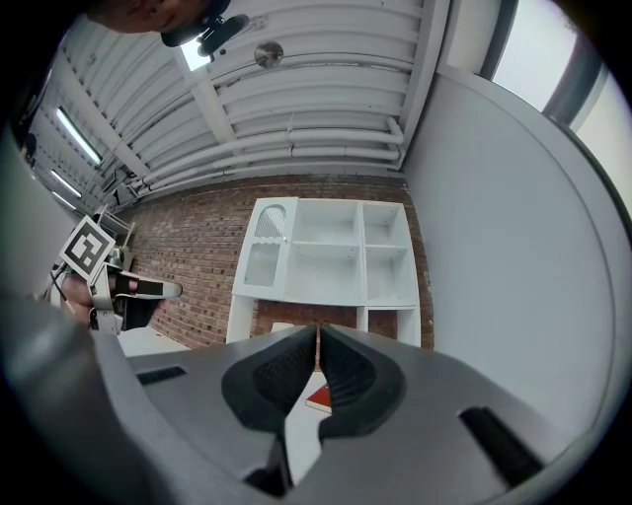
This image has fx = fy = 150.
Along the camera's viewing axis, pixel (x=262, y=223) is 901 mm out.
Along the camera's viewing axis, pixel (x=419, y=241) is 1143 mm out.
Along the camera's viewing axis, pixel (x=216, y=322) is 981 mm out.
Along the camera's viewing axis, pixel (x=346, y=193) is 1379 mm out.
